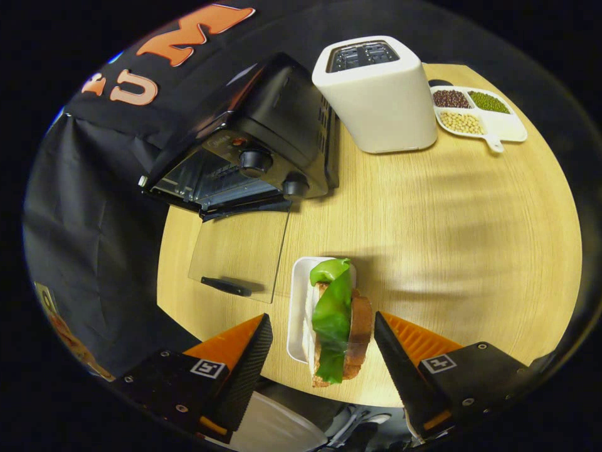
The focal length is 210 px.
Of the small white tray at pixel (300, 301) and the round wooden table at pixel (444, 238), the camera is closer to the round wooden table.
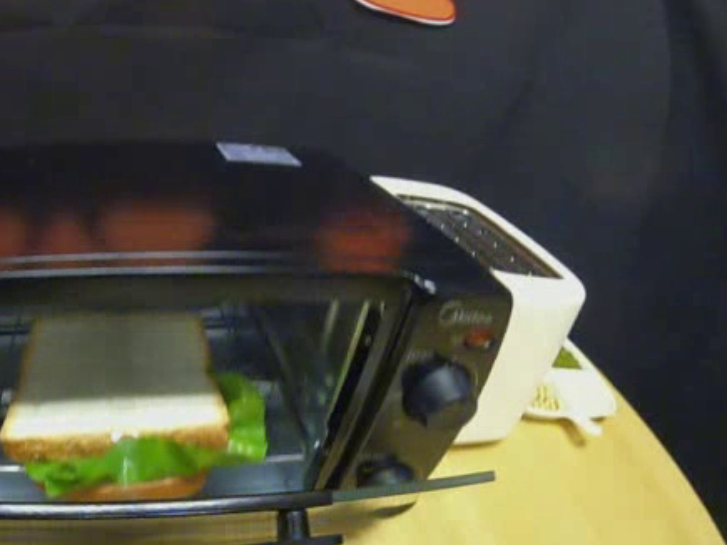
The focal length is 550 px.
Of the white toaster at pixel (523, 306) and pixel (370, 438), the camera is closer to pixel (370, 438).
